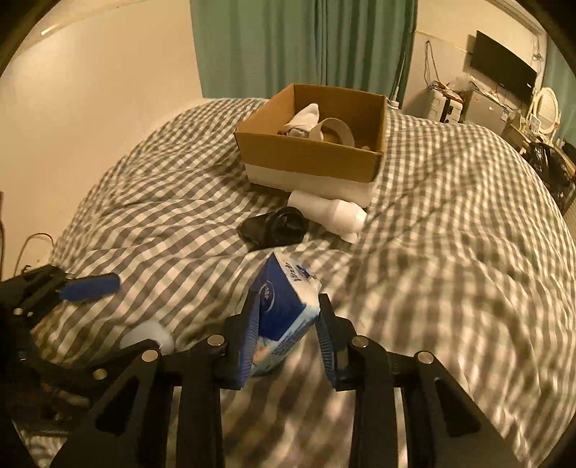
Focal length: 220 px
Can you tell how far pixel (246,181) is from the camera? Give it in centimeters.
Its depth is about 34.4 cm.
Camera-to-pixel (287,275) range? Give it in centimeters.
I'd say 11.2 cm.
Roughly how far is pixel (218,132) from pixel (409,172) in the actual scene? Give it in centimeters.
Around 37.3 cm.
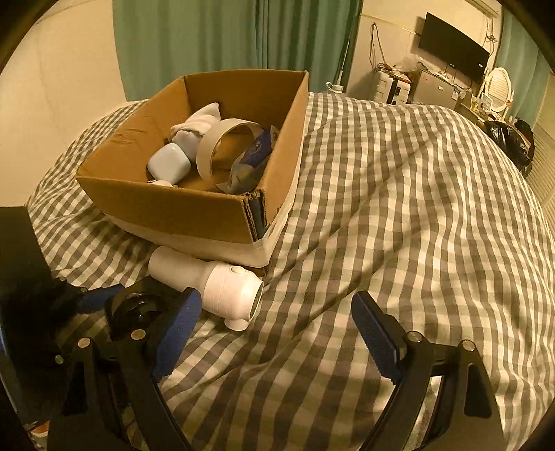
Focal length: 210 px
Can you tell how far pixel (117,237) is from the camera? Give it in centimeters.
Its depth is about 20.2 cm.
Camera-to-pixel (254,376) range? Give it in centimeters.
I'd say 10.9 cm.
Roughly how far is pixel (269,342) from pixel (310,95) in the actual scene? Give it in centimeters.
Around 43.0 cm.
